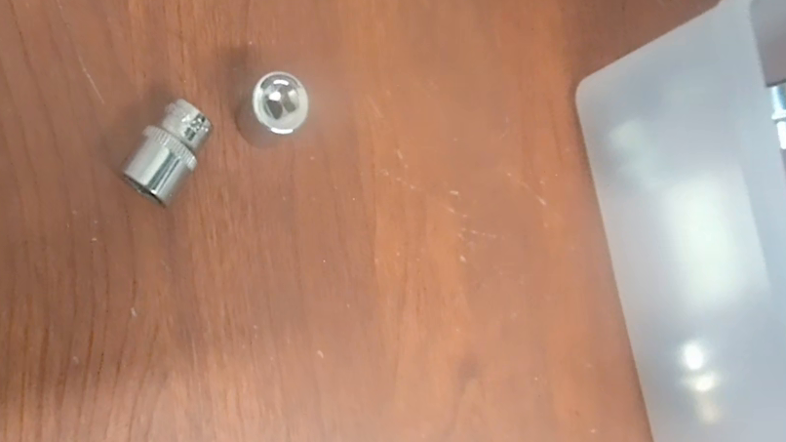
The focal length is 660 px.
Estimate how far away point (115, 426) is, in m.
0.18
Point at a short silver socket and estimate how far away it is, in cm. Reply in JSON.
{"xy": [162, 163], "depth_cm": 17.5}
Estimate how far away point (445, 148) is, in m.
0.22
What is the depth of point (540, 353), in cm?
22.4
